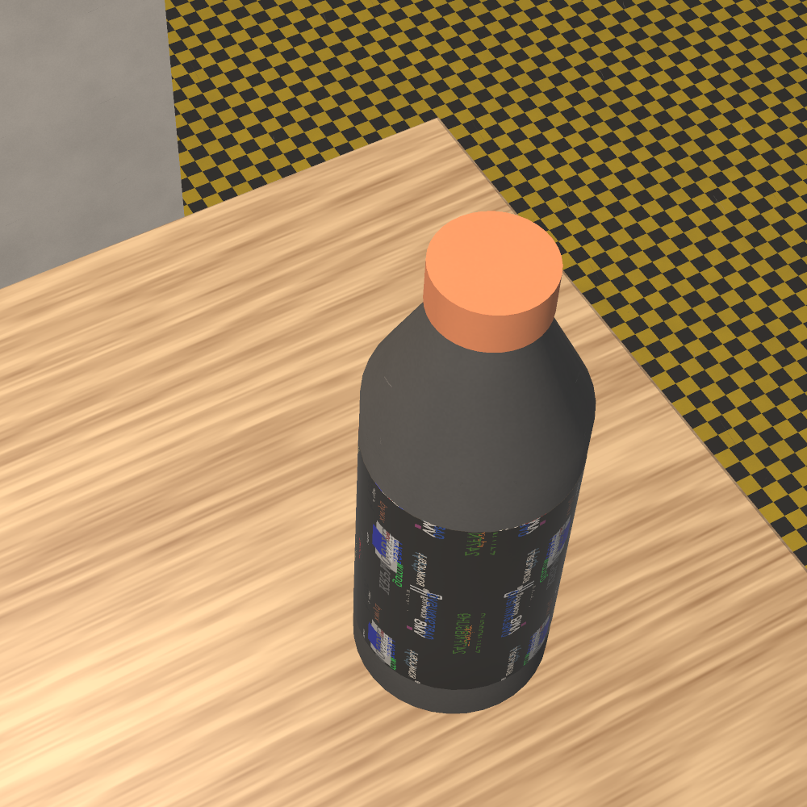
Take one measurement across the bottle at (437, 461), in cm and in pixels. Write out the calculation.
Real span ≈ 5.5 cm
Opposite edges: (358, 458), (584, 467)
Apparent span = √((584 − 358)² + (467 − 458)²) = 226 px
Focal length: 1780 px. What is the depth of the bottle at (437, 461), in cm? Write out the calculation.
Distance from the camera = focal length × real span / apparent span = 1780 × 5.5 / 226 = 43.3 cm
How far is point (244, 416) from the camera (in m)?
0.560
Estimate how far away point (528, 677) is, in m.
0.507
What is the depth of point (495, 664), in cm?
48.2
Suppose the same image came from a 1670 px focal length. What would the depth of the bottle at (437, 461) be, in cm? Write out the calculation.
Distance from the camera = focal length × real span / apparent span = 1670 × 5.5 / 226 = 40.6 cm
